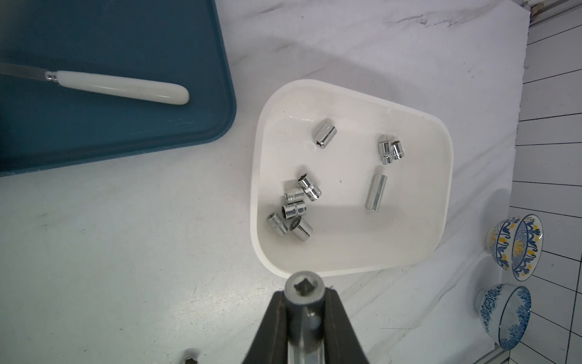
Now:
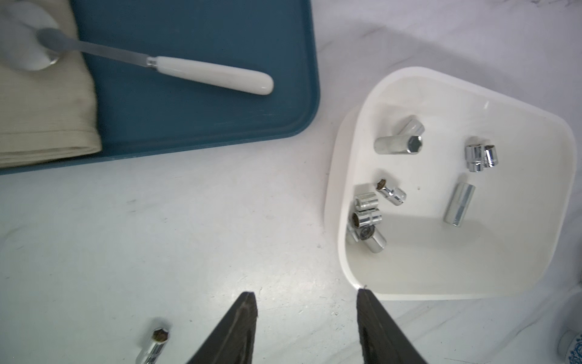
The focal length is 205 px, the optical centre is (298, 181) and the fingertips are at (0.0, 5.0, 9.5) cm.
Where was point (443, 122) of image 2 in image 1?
[355, 123]
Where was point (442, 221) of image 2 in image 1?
[364, 208]
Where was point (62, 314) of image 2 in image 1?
out of view
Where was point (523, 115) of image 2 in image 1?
[407, 115]
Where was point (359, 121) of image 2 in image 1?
[266, 126]
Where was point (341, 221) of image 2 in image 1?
[251, 218]
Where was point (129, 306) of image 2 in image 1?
[46, 324]
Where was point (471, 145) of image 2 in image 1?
[382, 141]
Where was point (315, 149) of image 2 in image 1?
[239, 153]
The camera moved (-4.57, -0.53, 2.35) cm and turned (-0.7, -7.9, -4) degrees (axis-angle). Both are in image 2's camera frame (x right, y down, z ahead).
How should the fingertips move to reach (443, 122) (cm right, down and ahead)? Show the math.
Same point in image 1: (355, 123)
Lens distortion: small
Without the rotation = (355, 123) rotated by (0.7, 7.9, 4) degrees = (391, 123)
Disparity in x = 391 − 443 = -52 px
Pixels from centre = 391 − 298 = 93 px
Depth = (focal length × move right − pixels from centre × move ahead) / disparity = (205 × (-4.57) − 93 × 2.35) / (-52) = (-936.85 − 218.55) / (-52) = -1155.4 / (-52) = 22.2 cm
Right of the camera ≈ 15.8 cm
Down from the camera ≈ -6.1 cm
Offset = (right, down, depth) − fingertips = (15.8, -6.1, 22.2) − (0.0, 5.0, 9.5) = (15.8, -11.1, 12.7) cm
Is that point where the fingertips would close? no
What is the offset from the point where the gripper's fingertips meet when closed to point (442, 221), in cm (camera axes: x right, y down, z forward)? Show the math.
Same point in image 1: (364, 208)
Lens distortion: small
Without the rotation = (364, 208) rotated by (0.7, 7.9, 4) degrees = (395, 213)
Disparity in x = 395 − 442 = -47 px
Pixels from centre = 395 − 298 = 97 px
Depth = (focal length × move right − pixels from centre × move ahead) / disparity = (205 × (-4.57) − 97 × 2.35) / (-47) = (-936.85 − 227.95) / (-47) = -1164.8 / (-47) = 24.8 cm
Right of the camera ≈ 17.5 cm
Down from the camera ≈ 4.5 cm
Offset = (right, down, depth) − fingertips = (17.5, 4.5, 24.8) − (0.0, 5.0, 9.5) = (17.5, -0.5, 15.3) cm
Is that point where the fingertips would close? no
